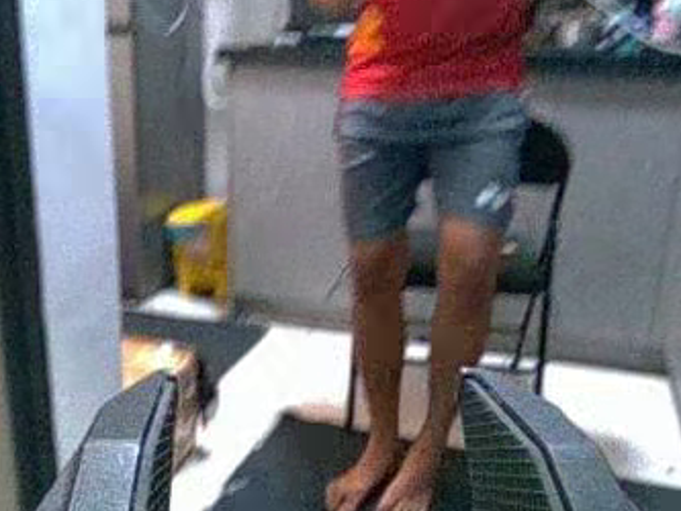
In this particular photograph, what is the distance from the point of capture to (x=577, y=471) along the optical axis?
0.286 ft

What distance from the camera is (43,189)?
3.491ft

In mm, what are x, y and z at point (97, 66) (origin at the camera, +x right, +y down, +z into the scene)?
(-348, -271, 1160)

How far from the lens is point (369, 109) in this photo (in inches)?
56.95

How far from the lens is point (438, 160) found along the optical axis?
1.447m

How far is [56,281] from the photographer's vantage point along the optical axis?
1.105 metres

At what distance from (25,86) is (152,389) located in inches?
39.62

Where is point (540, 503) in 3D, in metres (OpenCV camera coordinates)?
(0.020, 0.025, 0.085)

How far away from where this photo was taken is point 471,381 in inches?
4.43

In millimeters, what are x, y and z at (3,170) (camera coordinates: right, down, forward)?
(-424, -107, 1000)

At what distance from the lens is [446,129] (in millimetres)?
1417

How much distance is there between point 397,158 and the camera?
1.464 m

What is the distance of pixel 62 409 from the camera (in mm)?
1145
